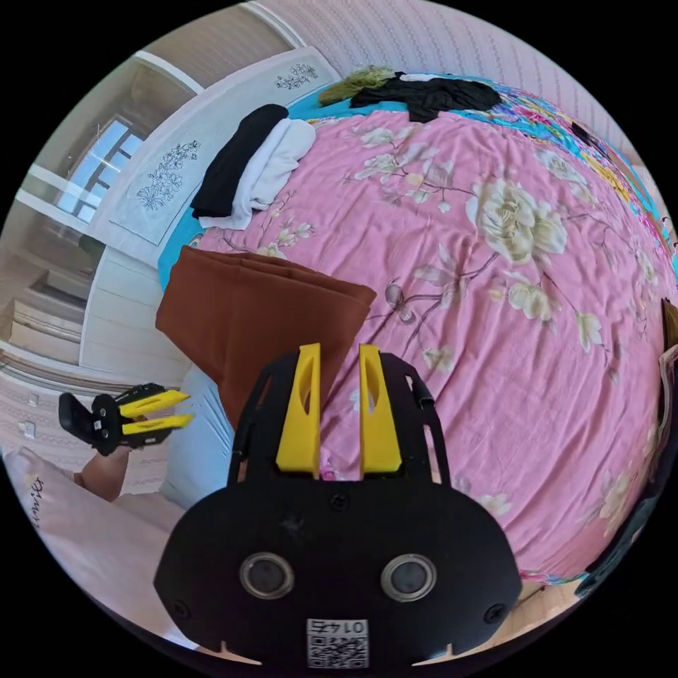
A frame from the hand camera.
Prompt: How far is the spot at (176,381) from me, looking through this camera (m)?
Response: 1.147m.

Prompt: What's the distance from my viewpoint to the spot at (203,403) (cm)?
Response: 32.7cm.

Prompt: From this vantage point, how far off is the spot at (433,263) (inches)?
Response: 7.7in.

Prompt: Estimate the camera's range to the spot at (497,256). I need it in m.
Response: 0.165m.

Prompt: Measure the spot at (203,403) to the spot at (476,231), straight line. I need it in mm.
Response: 532mm.

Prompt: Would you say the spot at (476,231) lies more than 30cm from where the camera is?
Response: No.

